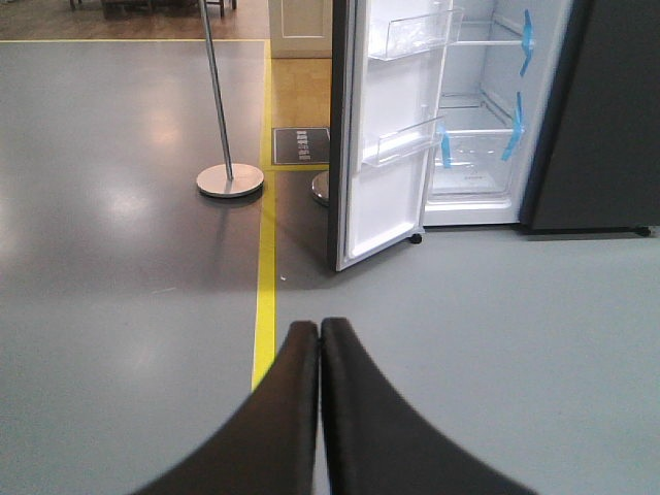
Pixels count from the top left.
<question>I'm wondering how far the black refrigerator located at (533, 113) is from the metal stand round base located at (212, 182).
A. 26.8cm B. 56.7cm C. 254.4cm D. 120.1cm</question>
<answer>D. 120.1cm</answer>
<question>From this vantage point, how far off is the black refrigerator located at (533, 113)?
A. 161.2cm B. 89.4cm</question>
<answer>A. 161.2cm</answer>
